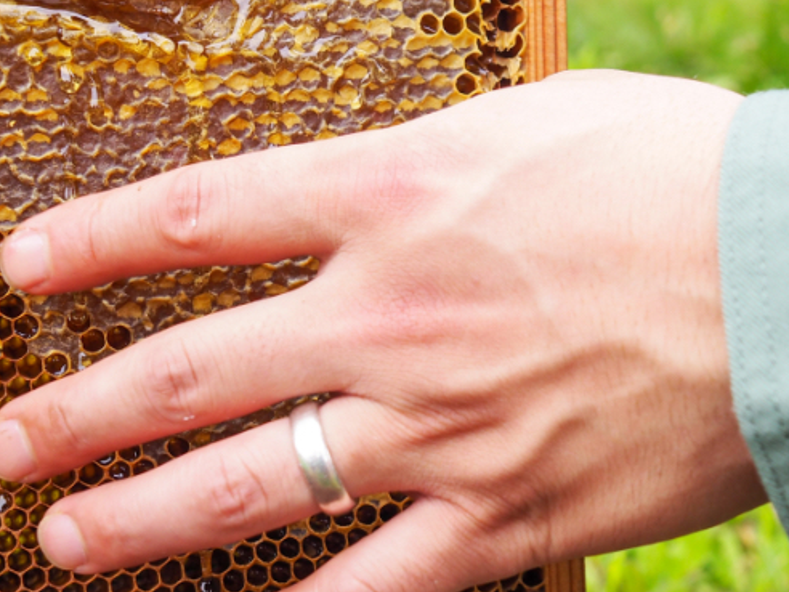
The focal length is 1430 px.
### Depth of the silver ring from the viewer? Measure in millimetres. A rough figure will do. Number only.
289

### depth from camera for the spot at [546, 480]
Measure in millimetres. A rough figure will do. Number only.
288

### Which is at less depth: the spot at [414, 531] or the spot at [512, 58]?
spot at [414, 531]

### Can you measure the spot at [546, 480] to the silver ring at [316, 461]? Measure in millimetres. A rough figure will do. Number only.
46

